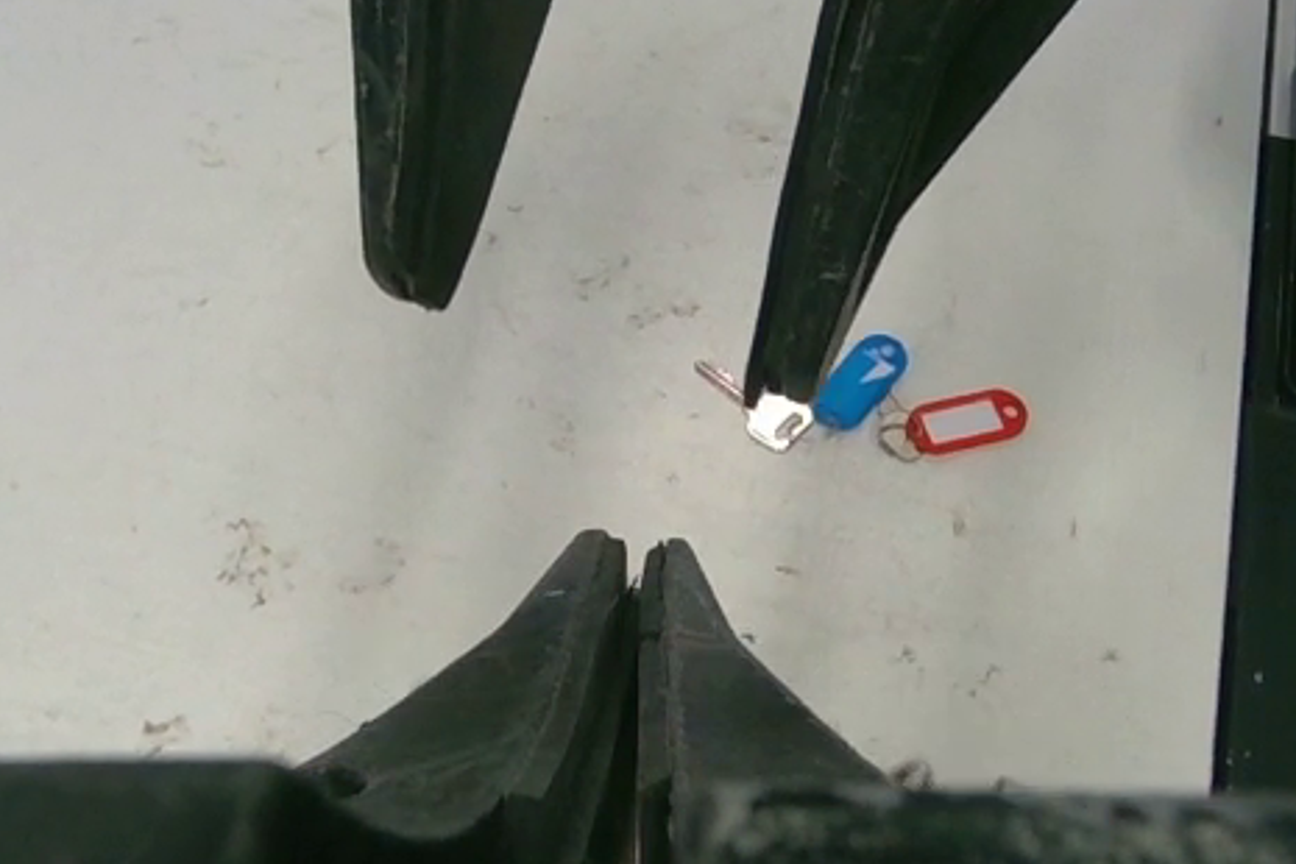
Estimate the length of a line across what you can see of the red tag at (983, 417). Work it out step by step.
Actual span ≈ 4.8 cm
Opposite edges: (910, 434), (1024, 408)
Span in the image = √((1024 − 910)² + (434 − 408)²) = 117 px
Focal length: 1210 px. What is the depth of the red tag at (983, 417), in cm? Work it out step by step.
Depth = focal length × actual span ÷ span in the image = 1210 × 4.8 ÷ 117 = 49.6 cm
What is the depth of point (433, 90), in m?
0.13
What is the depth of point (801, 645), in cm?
43.1
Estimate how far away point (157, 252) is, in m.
0.53
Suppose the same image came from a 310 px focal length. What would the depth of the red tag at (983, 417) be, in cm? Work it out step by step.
Depth = focal length × actual span ÷ span in the image = 310 × 4.8 ÷ 117 = 12.7 cm
